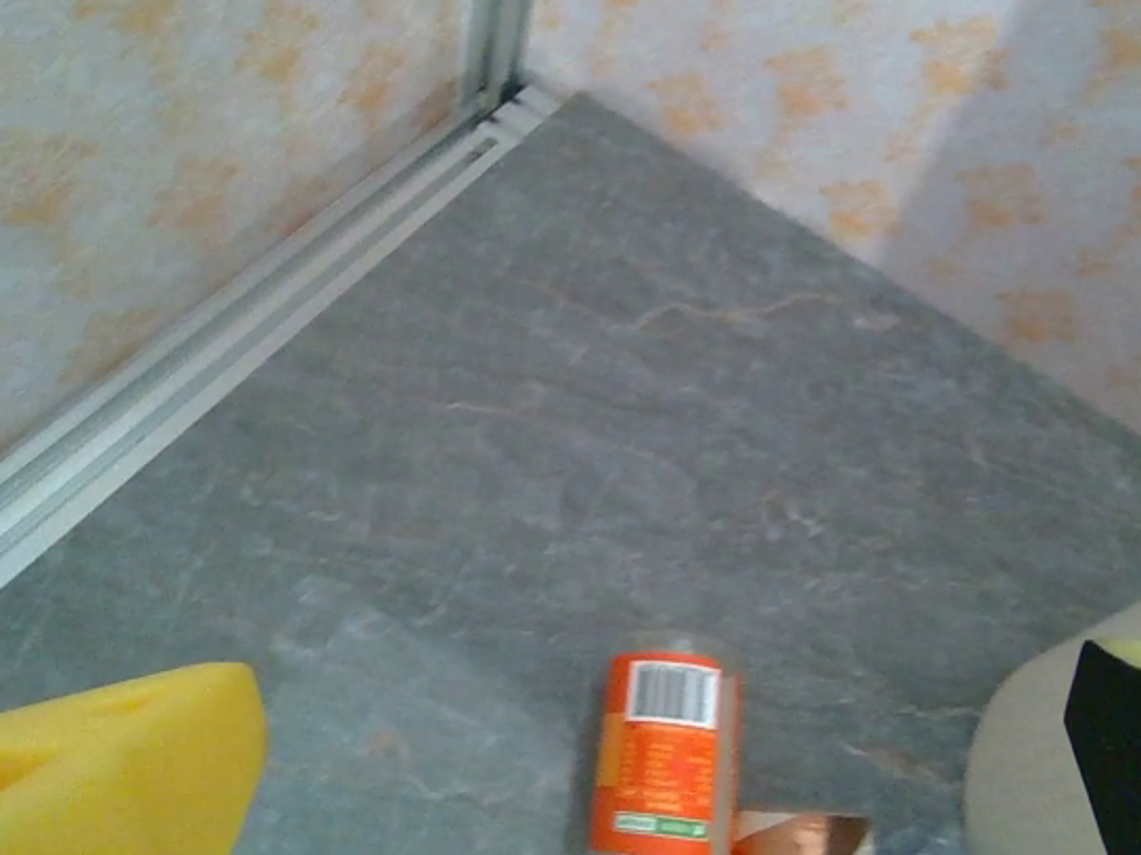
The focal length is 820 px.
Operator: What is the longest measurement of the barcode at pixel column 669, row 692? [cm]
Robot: 3.6 cm.
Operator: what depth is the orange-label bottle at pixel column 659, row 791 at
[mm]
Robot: 317 mm.
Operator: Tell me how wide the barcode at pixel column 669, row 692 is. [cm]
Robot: 2.3 cm.
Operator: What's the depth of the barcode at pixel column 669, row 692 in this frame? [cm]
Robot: 33.6 cm.
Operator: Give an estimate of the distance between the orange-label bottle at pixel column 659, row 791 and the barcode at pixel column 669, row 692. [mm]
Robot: 37 mm.
